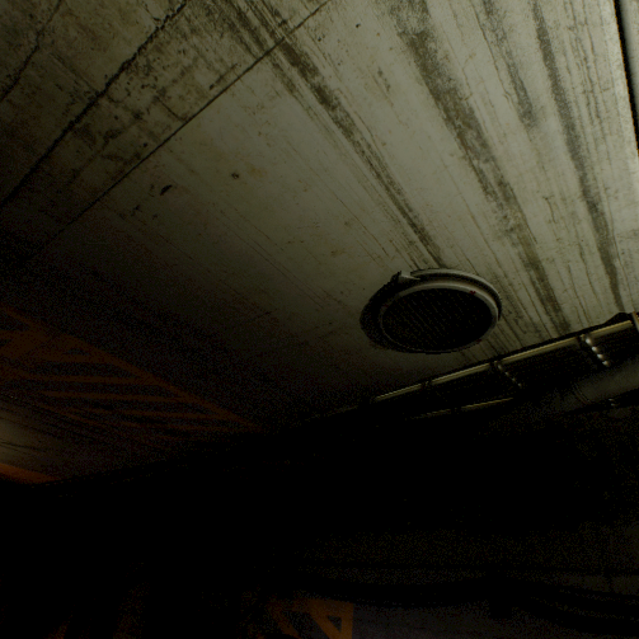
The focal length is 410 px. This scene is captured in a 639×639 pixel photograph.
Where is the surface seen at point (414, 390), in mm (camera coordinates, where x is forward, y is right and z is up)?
(3346, 807, -588)

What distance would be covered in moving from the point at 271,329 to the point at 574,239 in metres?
2.04

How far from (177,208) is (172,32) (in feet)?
2.84

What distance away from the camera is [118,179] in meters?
2.11

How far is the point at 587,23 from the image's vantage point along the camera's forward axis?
129 centimetres

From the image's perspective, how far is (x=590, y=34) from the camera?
1313mm

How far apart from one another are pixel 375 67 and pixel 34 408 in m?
5.46

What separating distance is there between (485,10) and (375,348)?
7.23 ft

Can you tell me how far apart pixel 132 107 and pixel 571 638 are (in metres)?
5.36

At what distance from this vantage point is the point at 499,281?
7.67 feet

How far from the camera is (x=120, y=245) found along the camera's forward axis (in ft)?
8.27

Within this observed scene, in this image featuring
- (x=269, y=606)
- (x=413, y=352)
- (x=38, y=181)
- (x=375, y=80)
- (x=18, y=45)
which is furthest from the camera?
(x=269, y=606)

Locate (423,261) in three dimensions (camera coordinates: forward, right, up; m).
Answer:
(2.29, 0.60, 0.34)

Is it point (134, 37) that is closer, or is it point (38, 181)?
point (134, 37)

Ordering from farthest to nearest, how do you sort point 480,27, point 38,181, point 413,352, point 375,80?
point 413,352
point 38,181
point 375,80
point 480,27

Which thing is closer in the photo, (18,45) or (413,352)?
(18,45)

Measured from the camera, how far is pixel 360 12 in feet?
4.50

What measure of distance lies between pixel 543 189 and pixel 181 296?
2291mm

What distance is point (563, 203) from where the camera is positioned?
1.86 metres

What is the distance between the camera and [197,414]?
15.5 ft

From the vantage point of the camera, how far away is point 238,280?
264 centimetres

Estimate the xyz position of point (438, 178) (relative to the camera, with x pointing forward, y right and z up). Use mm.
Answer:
(1843, 560, 657)

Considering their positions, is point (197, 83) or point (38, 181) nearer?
point (197, 83)
